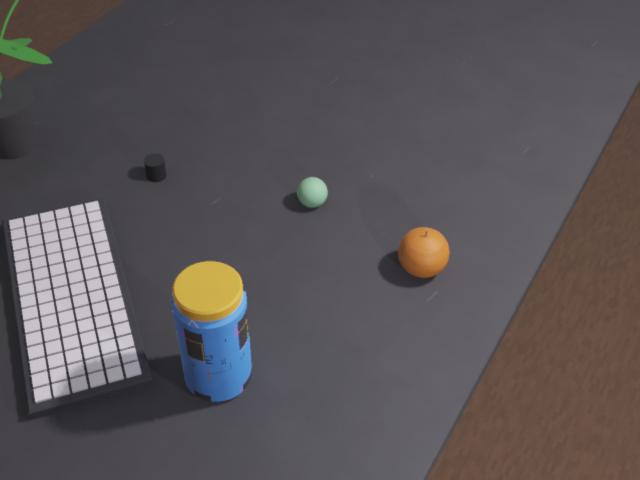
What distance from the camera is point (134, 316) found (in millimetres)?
948

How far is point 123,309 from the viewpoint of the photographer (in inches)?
37.56

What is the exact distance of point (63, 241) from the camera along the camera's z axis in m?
1.023

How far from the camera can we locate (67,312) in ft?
3.103

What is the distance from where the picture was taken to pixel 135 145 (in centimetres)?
117.7

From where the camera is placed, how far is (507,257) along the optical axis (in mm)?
1039

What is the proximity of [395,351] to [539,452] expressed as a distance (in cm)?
101.9

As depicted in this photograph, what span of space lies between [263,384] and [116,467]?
0.174 metres

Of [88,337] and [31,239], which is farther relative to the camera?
[31,239]

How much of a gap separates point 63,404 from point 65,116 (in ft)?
1.675

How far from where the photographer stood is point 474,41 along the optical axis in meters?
1.375

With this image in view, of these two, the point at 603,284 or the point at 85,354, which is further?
the point at 603,284

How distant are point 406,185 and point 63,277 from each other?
0.462 metres

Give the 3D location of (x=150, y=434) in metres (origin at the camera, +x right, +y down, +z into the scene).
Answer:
(-0.175, 0.201, 0.858)

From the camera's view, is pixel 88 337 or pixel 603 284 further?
pixel 603 284

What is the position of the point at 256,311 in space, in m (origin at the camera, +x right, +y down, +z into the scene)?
(-0.074, 0.084, 0.973)

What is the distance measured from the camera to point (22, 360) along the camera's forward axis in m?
0.903
